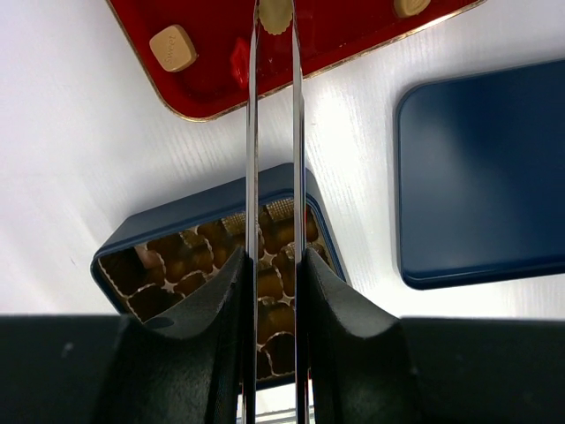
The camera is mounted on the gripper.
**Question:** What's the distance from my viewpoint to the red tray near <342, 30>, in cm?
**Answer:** 23.4

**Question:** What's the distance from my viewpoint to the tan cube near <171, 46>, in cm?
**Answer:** 23.2

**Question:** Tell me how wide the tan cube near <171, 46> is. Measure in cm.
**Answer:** 2.5

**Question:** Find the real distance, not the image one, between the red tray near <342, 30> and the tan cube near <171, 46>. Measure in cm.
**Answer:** 11.6

